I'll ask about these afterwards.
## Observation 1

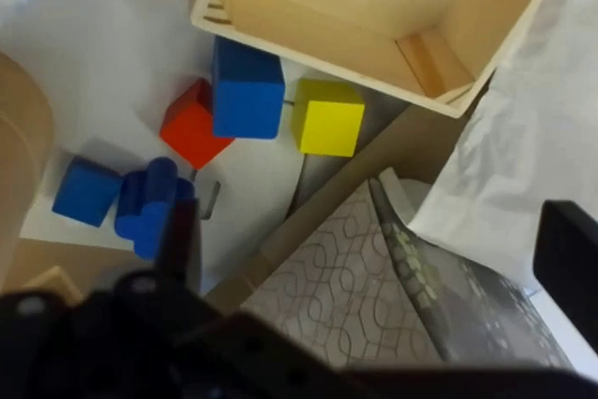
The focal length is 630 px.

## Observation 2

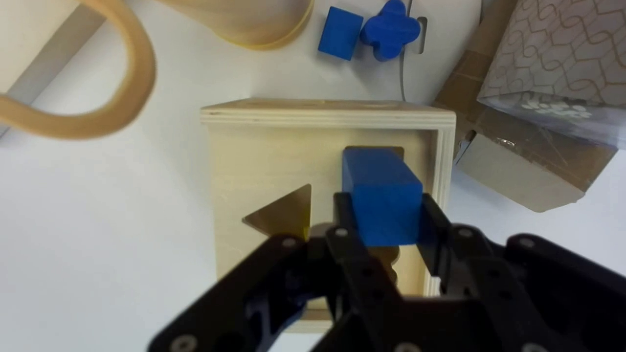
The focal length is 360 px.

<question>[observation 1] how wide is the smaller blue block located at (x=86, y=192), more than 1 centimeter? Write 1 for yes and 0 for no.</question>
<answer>1</answer>
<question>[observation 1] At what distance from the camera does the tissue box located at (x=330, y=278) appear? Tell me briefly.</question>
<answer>30 centimeters from the camera.</answer>
